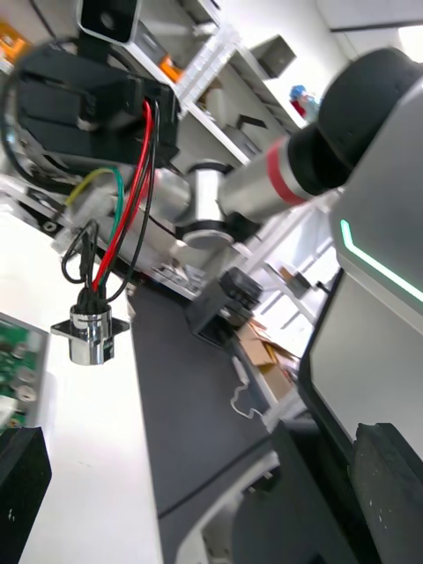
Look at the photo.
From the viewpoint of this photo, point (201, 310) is 11 ft away.
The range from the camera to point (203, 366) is 9 ft.
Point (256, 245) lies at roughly 11 ft from the camera.
